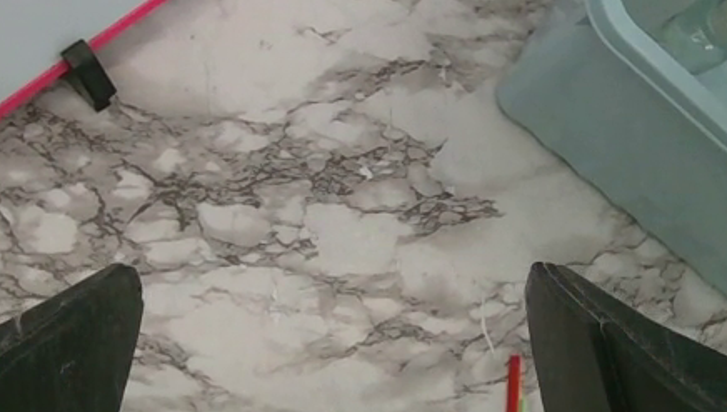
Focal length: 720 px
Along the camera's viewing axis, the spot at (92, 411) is 0.12 m out.
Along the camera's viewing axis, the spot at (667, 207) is 0.44 m out.
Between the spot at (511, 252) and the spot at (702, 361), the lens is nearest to the spot at (702, 361).
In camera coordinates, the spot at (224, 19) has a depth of 0.42 m.
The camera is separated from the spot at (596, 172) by 0.46 m.
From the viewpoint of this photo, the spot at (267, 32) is 0.42 m away.
